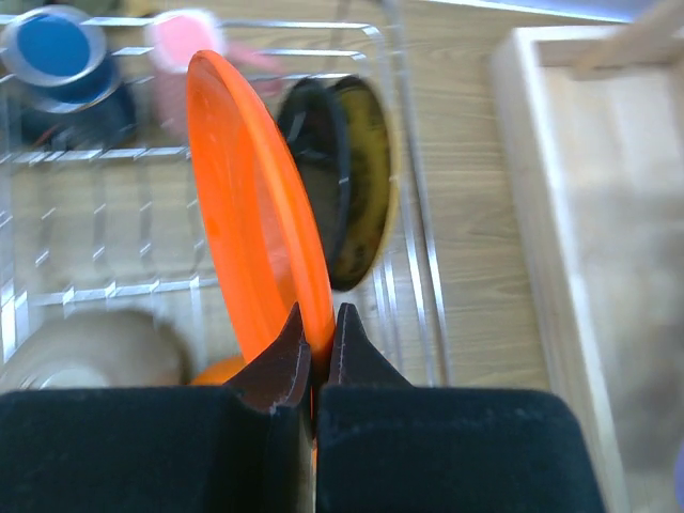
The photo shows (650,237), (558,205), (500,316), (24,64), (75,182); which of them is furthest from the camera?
(650,237)

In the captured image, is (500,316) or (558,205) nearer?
(558,205)

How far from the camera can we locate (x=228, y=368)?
30.5 cm

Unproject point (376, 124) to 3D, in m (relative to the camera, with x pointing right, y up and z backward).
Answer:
(0.020, 0.085, -0.264)

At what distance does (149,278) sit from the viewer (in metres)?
0.346

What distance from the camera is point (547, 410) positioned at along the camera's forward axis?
33 mm

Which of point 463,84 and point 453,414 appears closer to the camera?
point 453,414

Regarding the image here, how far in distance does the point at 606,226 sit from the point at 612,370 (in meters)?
0.149

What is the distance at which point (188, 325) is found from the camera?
0.348 m

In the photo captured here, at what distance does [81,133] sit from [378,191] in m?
0.218

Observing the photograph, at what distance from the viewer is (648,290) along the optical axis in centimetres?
44.0

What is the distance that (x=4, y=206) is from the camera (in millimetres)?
330

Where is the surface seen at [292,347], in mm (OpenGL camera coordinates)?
(-13, -22, -102)

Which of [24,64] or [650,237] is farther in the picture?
[650,237]

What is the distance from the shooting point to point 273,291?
0.192 m

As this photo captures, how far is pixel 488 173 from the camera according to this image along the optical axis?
42.3cm

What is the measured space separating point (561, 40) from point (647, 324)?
302 millimetres

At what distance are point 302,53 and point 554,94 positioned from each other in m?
0.269

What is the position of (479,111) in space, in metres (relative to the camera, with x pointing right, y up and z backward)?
(0.138, 0.151, -0.430)

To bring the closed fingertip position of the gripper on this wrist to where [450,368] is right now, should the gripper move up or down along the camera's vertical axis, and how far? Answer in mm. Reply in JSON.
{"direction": "down", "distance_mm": 82}

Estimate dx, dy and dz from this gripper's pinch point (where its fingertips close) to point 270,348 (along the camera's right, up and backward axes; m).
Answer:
(-0.012, -0.002, 0.047)

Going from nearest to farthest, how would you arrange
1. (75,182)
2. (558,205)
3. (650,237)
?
(75,182) < (558,205) < (650,237)

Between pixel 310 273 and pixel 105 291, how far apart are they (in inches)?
11.75

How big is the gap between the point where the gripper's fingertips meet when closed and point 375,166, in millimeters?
142

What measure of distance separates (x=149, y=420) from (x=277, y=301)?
0.159 m

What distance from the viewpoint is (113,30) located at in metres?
0.360

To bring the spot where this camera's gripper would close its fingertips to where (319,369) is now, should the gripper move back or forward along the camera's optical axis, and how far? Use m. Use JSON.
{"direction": "back", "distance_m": 0.053}
